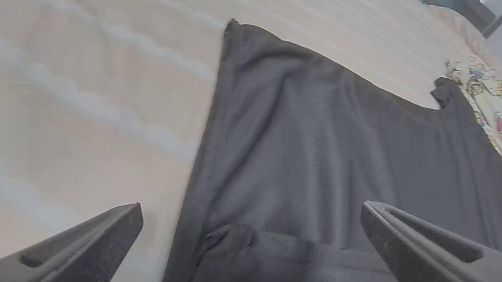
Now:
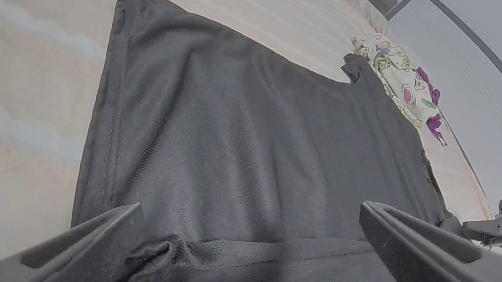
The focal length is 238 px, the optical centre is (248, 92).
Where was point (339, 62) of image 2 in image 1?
[429, 86]
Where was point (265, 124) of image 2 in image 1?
[346, 145]
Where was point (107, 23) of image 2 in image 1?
[216, 50]
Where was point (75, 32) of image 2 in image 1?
[191, 58]
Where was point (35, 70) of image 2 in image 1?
[161, 87]
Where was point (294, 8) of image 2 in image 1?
[384, 30]
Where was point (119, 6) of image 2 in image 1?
[225, 36]
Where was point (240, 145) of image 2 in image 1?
[322, 162]
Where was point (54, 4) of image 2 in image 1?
[173, 34]
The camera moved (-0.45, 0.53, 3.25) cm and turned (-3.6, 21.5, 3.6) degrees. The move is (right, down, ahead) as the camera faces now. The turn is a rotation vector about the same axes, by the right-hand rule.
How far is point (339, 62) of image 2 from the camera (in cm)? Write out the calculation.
In image 1: (429, 86)
Lens distortion: too large to triangulate
Depth by eye ~ 48.2 cm
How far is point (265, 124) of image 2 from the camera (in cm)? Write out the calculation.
In image 1: (346, 145)
Lens distortion: too large to triangulate
Depth by eye ~ 20.8 cm
